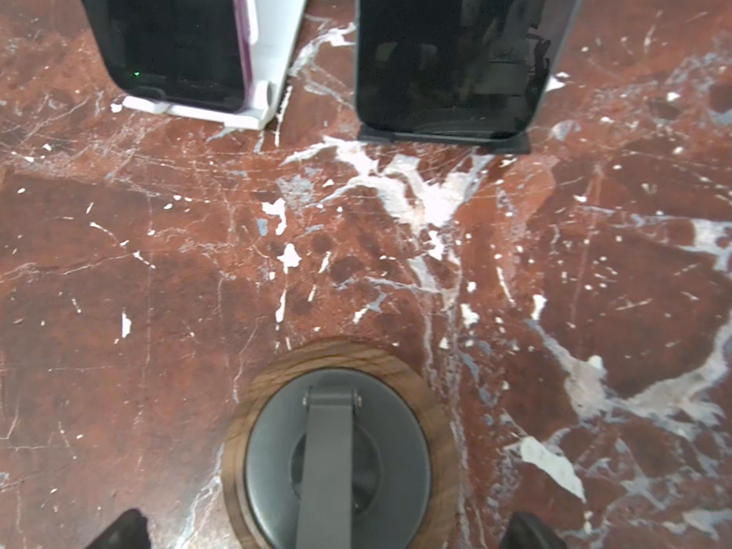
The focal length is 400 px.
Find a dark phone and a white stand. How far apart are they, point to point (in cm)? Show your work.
Dark phone: pixel (465, 10), depth ≈ 13.4 cm
White stand: pixel (274, 40), depth ≈ 20.3 cm
Offset across the image ≈ 7.8 cm
Depth offset = 20.3 - 13.4 = 6.9 cm
Total distance = √(offset across the image² + depth offset²) = √(7.8² + 6.9²) = 10.4 cm
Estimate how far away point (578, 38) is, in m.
0.191
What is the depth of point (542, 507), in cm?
15.3
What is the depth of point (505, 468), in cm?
15.7
